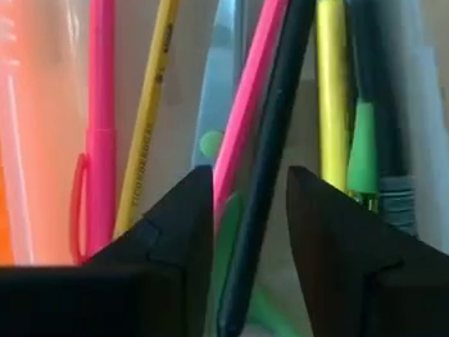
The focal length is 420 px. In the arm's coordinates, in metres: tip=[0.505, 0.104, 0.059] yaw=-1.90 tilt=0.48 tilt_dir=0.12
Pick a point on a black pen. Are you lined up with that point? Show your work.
Black pen: at (270, 126)
Where the gripper would land: (268, 180)
Error right in the picture ≈ 0.000 m
Error up in the picture ≈ 0.018 m
Picture right, in the arm's axes = (cos(yaw), sin(yaw)) = (cos(-1.90), sin(-1.90)) = (-0.323, -0.946)
Picture up, in the arm's axes = (-sin(yaw), cos(yaw)) = (0.946, -0.323)
Move = error right * picture right + error up * picture up = 0.000 * (-0.323, -0.946) + 0.018 * (0.946, -0.323) = (0.017, -0.006) m
Target = tip + move = (0.505, 0.104) + (0.017, -0.006) = (0.522, 0.098) m
Length of the move = sqrt(0.017^2 + (-0.006)^2) = 0.018 m
Lined up (within 0.02 m)? 0.018 < 0.02, so yes
